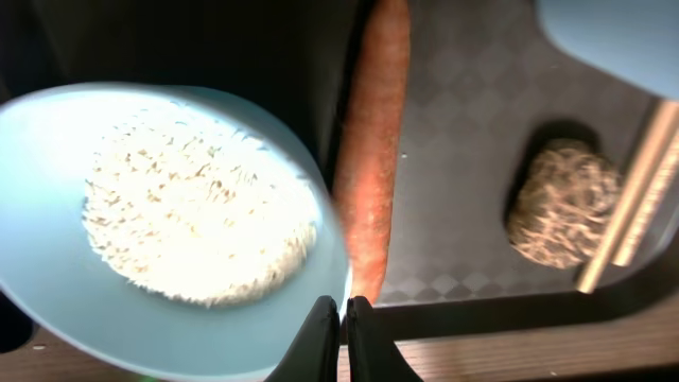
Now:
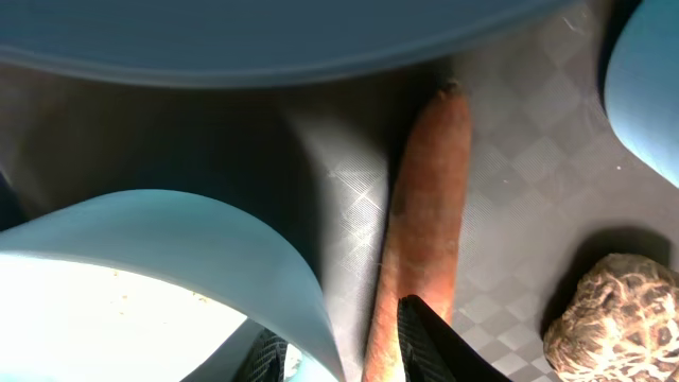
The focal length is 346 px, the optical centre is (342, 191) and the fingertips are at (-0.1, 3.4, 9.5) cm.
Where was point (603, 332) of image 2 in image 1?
[545, 197]
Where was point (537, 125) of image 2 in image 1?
[488, 33]
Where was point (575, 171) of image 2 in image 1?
[522, 70]
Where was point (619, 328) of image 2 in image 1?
[556, 191]
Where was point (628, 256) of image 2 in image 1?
[565, 139]
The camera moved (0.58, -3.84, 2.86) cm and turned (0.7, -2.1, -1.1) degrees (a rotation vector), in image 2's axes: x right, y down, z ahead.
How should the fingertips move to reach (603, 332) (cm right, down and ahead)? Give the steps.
Same point in image 1: (545, 197)
Lens distortion: small
With the camera's turn undone = (545, 197) rotated by (-0.7, 2.1, 1.1) degrees = (562, 206)
Disparity in y = 206 - 332 = -126 px
Pixels from centre = 206 - 191 = 15 px
Depth = (focal length * move down - pixels from centre * move ahead) / disparity = (346 * (-3.84) - 15 * 2.86) / (-126) = (-1328.64 - 42.9) / (-126) = -1371.54 / (-126) = 10.9 cm
Right of the camera ~ 8.4 cm
Down from the camera ~ 4.5 cm
Offset = (right, down, depth) - fingertips = (8.4, 4.5, 10.9) - (-0.1, 3.4, 9.5) = (8.5, 1.1, 1.4) cm
Would closing now pinch that exact spot? no
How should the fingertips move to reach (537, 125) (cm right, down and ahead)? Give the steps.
Same point in image 1: (488, 33)
Lens distortion: small
With the camera's turn undone = (488, 33) rotated by (-0.7, 2.1, 1.1) degrees = (505, 39)
Disparity in y = 39 - 125 = -86 px
Pixels from centre = 39 - 191 = -152 px
Depth = (focal length * move down - pixels from centre * move ahead) / disparity = (346 * (-3.84) - (-152) * 2.86) / (-86) = (-1328.64 - (-434.72)) / (-86) = -893.92 / (-86) = 10.4 cm
Right of the camera = (x - centre x) * depth / focal length = (537 - 342) * 10.4 / 346 = 5.9 cm
Down from the camera = (y - centre y) * depth / focal length = (125 - 191) * 10.4 / 346 = -2.0 cm
Offset = (right, down, depth) - fingertips = (5.9, -2.0, 10.4) - (-0.1, 3.4, 9.5) = (6.0, -5.4, 0.9) cm
Would closing now pinch that exact spot? no
